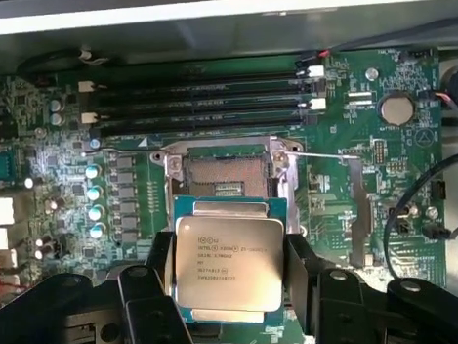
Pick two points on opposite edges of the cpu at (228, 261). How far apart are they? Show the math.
Real span ≈ 4.4 cm
Edge pixels: (227, 322), (230, 199)
Apparent span = √((230 - 227)² + (322 - 199)²) = 123 px
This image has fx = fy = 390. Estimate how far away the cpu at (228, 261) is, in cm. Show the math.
Depth = focal length × real span / apparent span = 390 × 4.4 / 123 = 14.0 cm
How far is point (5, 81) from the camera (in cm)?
27.6
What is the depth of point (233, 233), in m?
0.14
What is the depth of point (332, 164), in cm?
26.2
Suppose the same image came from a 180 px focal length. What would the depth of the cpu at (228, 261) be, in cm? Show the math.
Depth = focal length × real span / apparent span = 180 × 4.4 / 123 = 6.4 cm
